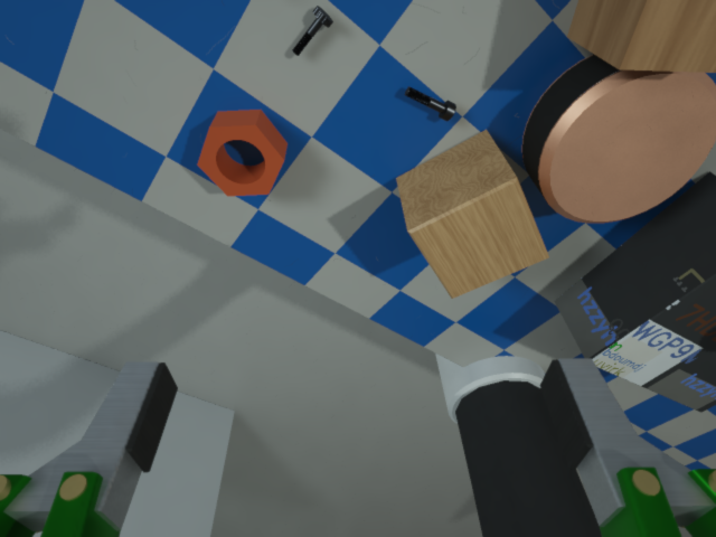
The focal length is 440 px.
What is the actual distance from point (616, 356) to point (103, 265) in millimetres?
1130

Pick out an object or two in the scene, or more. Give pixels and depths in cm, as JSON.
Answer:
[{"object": "nut", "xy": [233, 170], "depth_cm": 23.9}, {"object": "box", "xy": [656, 303], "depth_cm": 26.0}, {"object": "bolt", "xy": [433, 103], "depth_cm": 22.3}, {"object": "block", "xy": [470, 216], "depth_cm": 21.0}, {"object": "can", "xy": [618, 139], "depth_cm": 20.9}]

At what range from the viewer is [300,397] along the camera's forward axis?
148.4 cm

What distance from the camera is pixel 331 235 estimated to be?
0.28 meters

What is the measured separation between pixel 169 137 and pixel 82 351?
1.31m

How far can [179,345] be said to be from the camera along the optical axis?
1288mm

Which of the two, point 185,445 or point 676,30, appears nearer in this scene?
point 676,30

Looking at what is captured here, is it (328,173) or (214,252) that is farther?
(214,252)

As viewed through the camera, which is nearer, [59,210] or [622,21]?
[622,21]

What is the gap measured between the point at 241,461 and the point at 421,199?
5.884 feet

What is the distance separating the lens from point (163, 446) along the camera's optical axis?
1.29 meters

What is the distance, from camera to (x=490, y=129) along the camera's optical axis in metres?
0.24

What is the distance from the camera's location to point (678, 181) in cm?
22.6

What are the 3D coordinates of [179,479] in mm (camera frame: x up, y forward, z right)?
(-603, 1262, -510)

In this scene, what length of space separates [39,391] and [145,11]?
1.32 meters

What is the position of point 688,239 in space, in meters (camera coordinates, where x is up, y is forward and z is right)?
(0.017, 0.258, 0.193)

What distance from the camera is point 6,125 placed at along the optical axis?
229mm

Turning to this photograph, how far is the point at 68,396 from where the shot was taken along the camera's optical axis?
3.990ft
